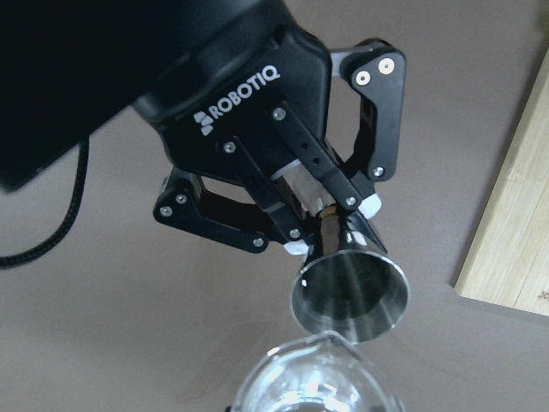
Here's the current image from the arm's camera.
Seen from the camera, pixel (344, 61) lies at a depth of 16.2 cm.
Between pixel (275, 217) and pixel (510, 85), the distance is 34.6 cm.
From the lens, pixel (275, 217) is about 18.7 cm away.
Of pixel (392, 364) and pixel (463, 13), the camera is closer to pixel (463, 13).
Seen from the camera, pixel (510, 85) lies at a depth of 40.7 cm.
